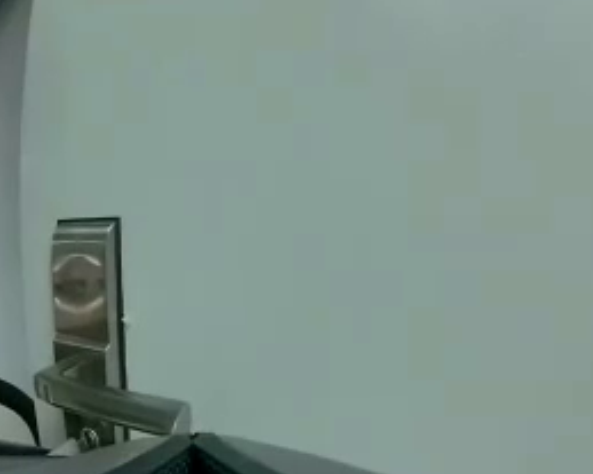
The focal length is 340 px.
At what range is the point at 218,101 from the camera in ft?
0.739

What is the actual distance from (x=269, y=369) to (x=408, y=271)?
107 millimetres

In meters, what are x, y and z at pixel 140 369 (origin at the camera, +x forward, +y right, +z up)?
(0.238, -0.118, -0.105)

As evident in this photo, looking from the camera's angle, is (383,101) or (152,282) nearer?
(383,101)

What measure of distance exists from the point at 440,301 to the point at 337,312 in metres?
0.061

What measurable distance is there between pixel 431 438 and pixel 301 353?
0.101 metres

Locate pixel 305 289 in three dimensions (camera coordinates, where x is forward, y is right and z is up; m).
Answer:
(0.217, 0.006, -0.032)

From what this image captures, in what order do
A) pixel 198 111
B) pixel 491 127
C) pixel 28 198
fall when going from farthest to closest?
pixel 28 198, pixel 198 111, pixel 491 127

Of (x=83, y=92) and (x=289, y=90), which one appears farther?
(x=83, y=92)

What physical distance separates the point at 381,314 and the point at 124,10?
0.303 m

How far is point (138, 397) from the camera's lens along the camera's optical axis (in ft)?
0.594

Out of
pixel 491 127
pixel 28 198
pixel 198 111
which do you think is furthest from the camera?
pixel 28 198

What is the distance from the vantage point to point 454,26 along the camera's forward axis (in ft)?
0.663

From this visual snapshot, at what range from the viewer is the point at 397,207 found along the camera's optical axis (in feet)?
0.684

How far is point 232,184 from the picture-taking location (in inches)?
8.81

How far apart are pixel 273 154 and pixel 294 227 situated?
1.89 inches

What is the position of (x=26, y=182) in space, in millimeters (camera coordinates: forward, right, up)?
(257, -247, 58)

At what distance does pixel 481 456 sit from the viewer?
198 millimetres

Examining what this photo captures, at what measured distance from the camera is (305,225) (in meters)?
0.217

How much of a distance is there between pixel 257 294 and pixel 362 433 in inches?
4.51

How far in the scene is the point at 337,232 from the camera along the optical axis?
8.41 inches

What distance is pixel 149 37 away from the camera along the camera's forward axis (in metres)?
0.234
